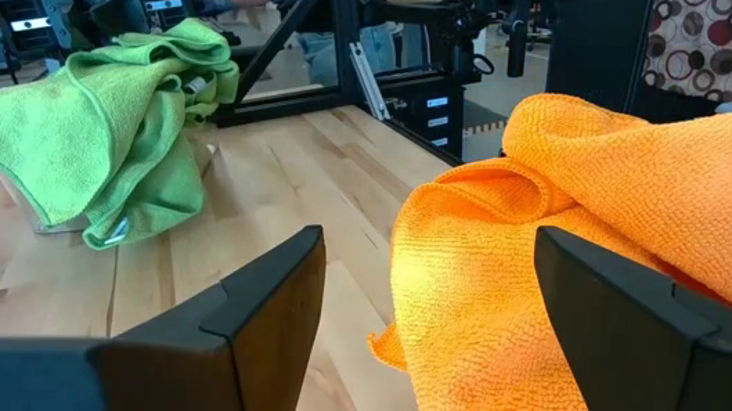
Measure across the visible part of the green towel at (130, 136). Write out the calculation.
Physical size ≈ 21.9 cm
Edge pixels: (17, 185), (234, 93)
Apparent size = sqrt((234 - 17)^2 + (185 - 93)^2) = 236 px
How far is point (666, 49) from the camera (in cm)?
214.1
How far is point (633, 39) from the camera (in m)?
2.263
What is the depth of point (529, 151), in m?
0.176
